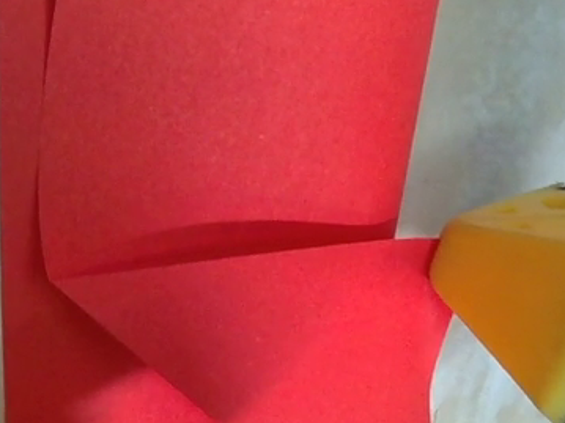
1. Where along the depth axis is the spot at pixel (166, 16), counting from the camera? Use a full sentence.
The camera depth at the spot at pixel (166, 16) is 91 millimeters.
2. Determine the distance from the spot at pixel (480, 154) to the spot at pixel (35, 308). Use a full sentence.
The segment joining the spot at pixel (480, 154) and the spot at pixel (35, 308) has a length of 138 millimeters.
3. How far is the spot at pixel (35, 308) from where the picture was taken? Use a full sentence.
The z-distance from the camera to the spot at pixel (35, 308) is 82 millimeters.
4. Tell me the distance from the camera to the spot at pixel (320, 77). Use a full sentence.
Seen from the camera, the spot at pixel (320, 77) lies at a depth of 120 millimeters.
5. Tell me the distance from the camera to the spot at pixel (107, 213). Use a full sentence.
Seen from the camera, the spot at pixel (107, 213) lies at a depth of 90 millimeters.
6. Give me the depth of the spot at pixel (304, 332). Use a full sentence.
The distance between the lens and the spot at pixel (304, 332) is 128 millimeters.
